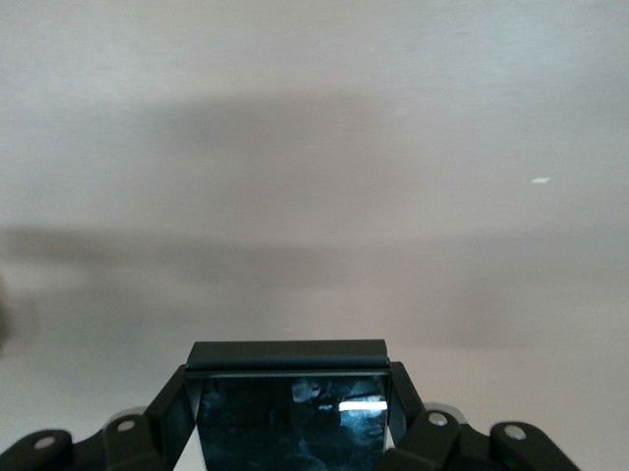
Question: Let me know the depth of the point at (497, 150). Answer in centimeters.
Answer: Around 23.3 cm.

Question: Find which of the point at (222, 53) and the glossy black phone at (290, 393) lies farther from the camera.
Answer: The point at (222, 53).

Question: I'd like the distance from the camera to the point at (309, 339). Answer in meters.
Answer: Around 0.303 m.

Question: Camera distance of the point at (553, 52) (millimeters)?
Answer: Around 210 mm.

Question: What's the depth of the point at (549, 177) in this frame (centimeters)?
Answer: Around 23.5 cm.

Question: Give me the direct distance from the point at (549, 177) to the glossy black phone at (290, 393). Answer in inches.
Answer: Around 8.1 in.

